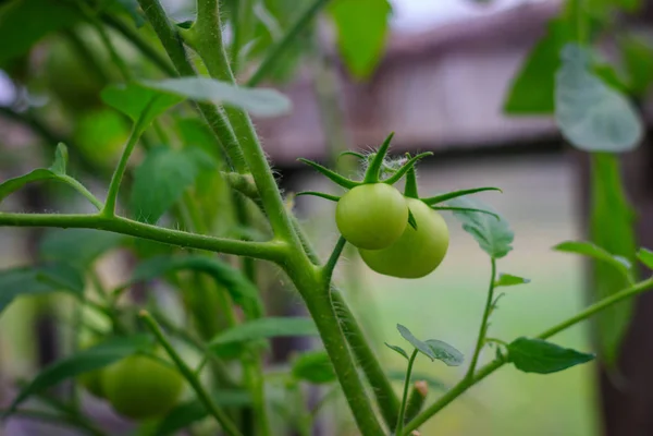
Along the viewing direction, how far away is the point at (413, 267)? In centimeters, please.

29.8 centimeters.

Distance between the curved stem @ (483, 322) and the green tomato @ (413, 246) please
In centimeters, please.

3.3 centimeters.

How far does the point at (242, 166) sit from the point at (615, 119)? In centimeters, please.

20.5 centimeters.

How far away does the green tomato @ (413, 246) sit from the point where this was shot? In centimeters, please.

29.5 centimeters.

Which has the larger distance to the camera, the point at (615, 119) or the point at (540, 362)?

The point at (615, 119).

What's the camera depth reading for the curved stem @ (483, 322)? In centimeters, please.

30.1 centimeters.

